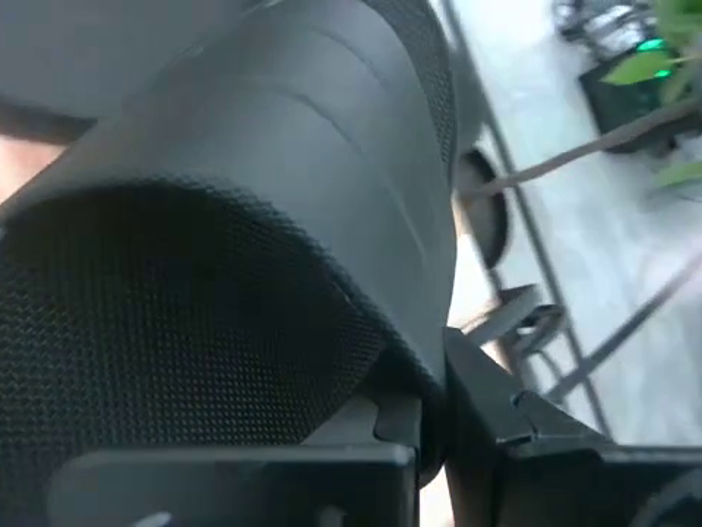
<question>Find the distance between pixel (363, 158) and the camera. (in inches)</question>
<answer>~3.8 inches</answer>
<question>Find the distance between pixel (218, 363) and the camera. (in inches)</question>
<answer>~5.0 inches</answer>
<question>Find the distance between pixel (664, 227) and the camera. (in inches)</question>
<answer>~108.2 inches</answer>
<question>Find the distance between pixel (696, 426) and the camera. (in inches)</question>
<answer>~97.7 inches</answer>
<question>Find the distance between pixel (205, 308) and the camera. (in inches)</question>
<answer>~4.9 inches</answer>
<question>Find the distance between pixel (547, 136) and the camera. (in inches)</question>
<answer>~87.7 inches</answer>
